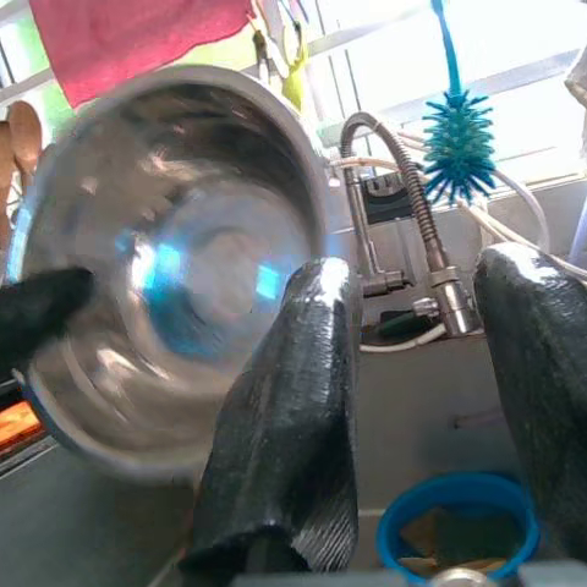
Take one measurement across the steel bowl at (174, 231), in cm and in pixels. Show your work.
Real size: about 14.3 cm
Endpoints: (49, 428), (264, 90)
Size in the image = sqrt((264 - 49)^2 + (428 - 90)^2) = 401 px
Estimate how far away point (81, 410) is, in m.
0.182
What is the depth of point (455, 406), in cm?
54.4
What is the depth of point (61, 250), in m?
0.205
